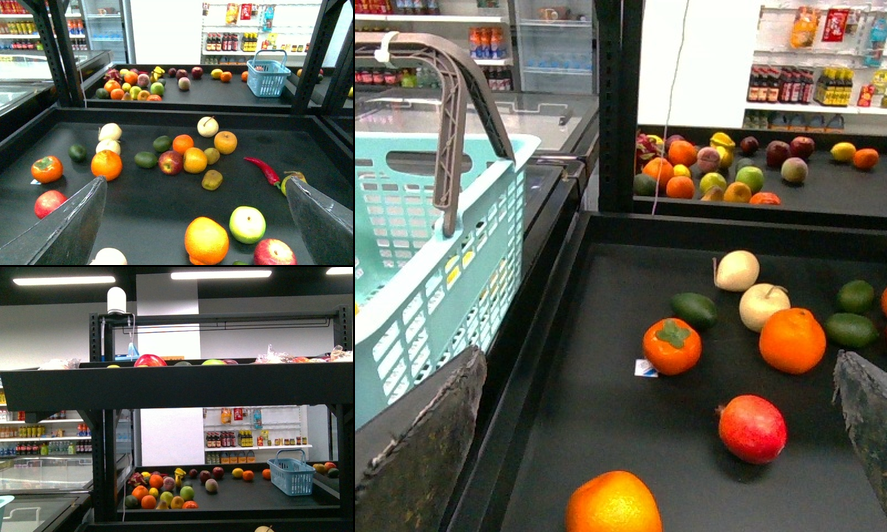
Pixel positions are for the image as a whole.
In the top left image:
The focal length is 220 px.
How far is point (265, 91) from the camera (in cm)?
139.7
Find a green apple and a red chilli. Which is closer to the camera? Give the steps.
Green apple: at (248, 224), depth ≈ 50.3 cm
Red chilli: at (264, 170), depth ≈ 73.6 cm
Compare the depths: 50.3 < 73.6
Closer: green apple
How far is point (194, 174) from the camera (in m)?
0.739
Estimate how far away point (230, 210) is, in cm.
61.1
